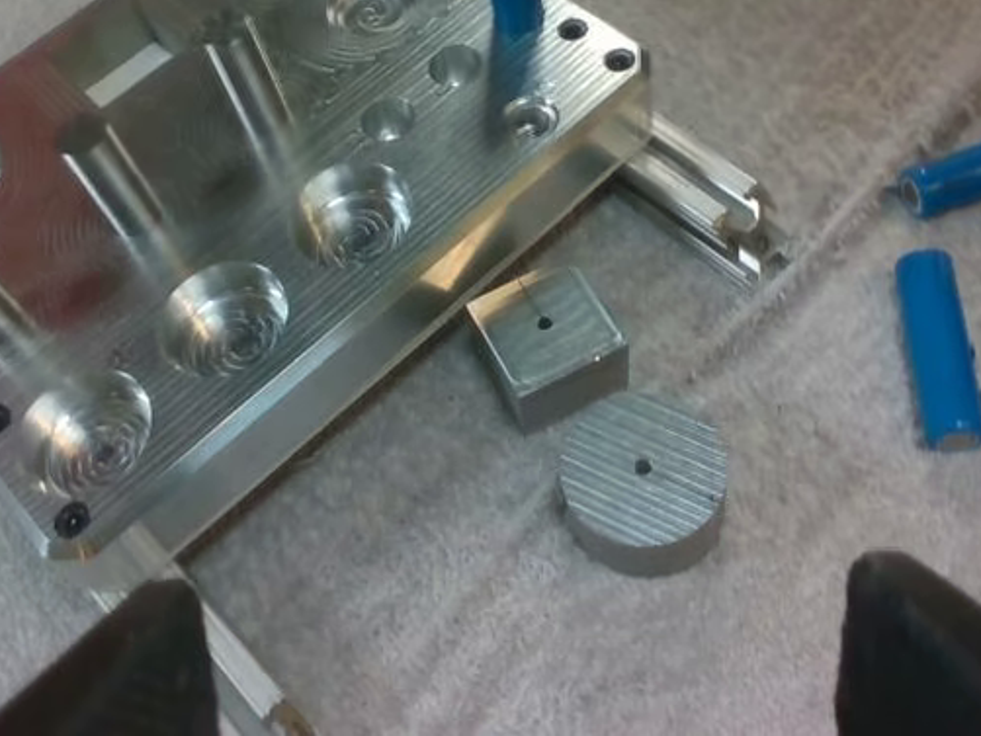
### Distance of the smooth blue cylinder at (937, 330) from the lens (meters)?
0.377m

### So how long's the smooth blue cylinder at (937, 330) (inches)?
2.6in

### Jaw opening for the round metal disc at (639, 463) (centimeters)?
4.8cm

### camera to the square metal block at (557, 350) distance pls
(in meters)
0.376m

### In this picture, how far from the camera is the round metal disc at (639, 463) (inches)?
13.9in

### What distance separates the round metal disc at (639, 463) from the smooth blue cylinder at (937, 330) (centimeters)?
10.6cm

